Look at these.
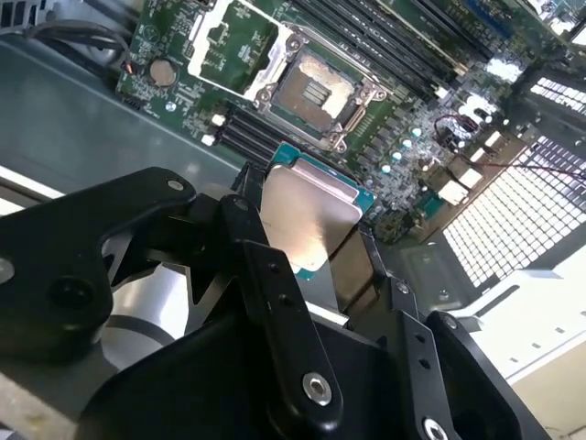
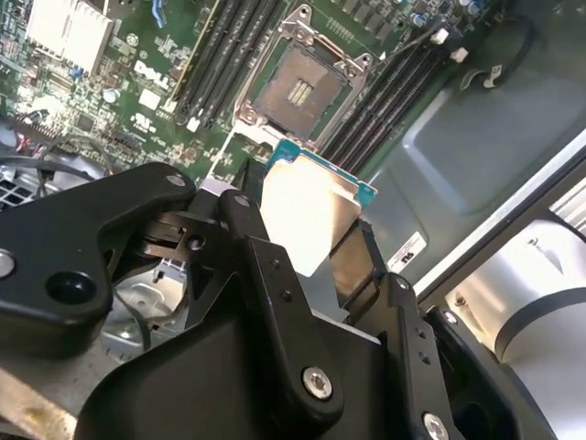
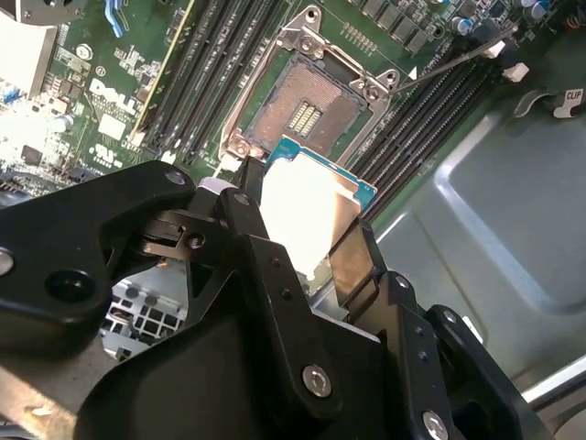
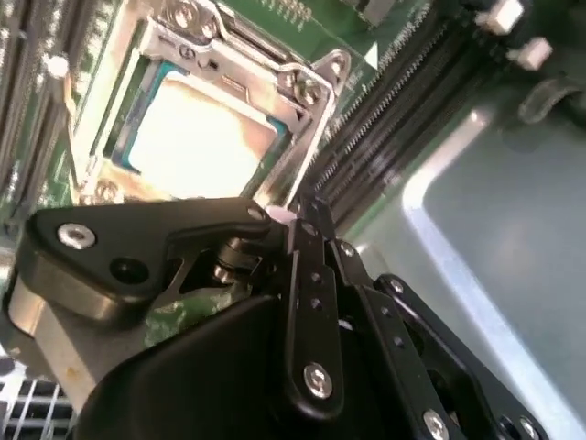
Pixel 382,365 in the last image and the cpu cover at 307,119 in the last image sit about 8.9 centimeters from each other.
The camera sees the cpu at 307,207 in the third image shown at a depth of 14.3 centimeters.
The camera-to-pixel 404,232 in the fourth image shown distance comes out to 16.2 centimeters.
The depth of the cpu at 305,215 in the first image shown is 14.4 centimeters.
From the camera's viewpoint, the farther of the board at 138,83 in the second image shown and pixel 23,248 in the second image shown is the board at 138,83 in the second image shown.
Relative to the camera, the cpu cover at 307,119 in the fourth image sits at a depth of 13.2 centimeters.
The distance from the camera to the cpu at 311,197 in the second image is 14.1 centimeters.
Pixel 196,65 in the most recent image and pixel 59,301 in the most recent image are 7.9 centimeters apart.
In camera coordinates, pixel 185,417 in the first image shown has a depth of 5.6 centimeters.
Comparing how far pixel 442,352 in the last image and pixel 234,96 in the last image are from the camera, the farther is pixel 234,96 in the last image.
